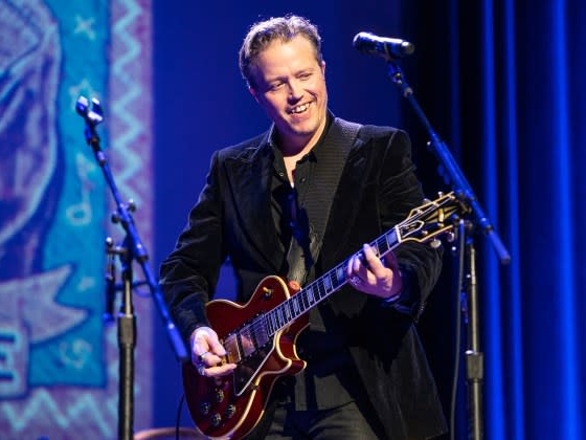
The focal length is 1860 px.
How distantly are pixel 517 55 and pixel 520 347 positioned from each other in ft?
4.18

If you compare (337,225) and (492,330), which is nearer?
(337,225)

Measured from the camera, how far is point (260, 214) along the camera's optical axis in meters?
5.90

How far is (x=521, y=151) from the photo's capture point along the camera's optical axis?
7.97m

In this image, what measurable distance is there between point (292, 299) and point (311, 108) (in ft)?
2.21

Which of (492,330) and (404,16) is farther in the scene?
(404,16)

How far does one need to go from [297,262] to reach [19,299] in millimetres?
3037

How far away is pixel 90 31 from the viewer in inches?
349

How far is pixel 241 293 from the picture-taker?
6.06 metres

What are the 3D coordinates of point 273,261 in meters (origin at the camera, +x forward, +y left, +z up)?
(5.78, 0.06, -0.13)

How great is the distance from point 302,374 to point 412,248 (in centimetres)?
51

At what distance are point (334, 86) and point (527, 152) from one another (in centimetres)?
184

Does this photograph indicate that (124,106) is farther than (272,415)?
Yes

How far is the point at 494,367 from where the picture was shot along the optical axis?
7.93m

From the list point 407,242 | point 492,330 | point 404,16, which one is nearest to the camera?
point 407,242

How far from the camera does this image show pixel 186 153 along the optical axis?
30.0 feet

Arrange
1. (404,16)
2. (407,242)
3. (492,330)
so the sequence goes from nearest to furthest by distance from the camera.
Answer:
(407,242) → (492,330) → (404,16)

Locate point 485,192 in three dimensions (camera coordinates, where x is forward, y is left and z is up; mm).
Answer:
(8128, -841, 121)

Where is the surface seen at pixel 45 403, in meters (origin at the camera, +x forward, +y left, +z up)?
(8.48, 1.13, -0.84)

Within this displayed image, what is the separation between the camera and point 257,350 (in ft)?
18.6

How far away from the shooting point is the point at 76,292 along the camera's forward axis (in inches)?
338

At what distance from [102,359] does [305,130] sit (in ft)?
9.99

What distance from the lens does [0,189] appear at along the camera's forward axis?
28.0 feet
